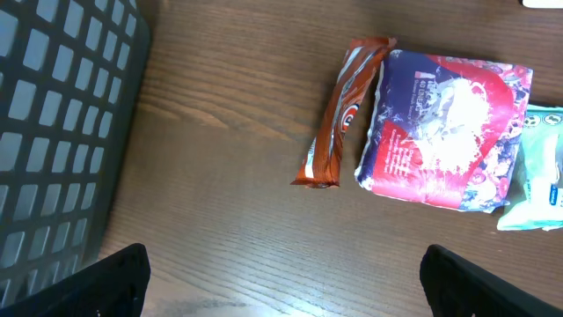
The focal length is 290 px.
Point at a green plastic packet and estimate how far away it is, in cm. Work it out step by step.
Location: (534, 210)
Edge pixels: (530, 105), (530, 229)
Span in pixels = 229 - 105 = 124 px
Real span ≈ 11.5 cm
Depth = focal length * real span / span in pixels = 290 * 11.5 / 124 = 26.9 cm
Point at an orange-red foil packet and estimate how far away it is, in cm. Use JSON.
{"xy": [319, 171], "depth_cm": 26.7}
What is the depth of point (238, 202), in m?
0.320
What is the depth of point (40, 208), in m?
0.228
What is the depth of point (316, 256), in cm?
30.4
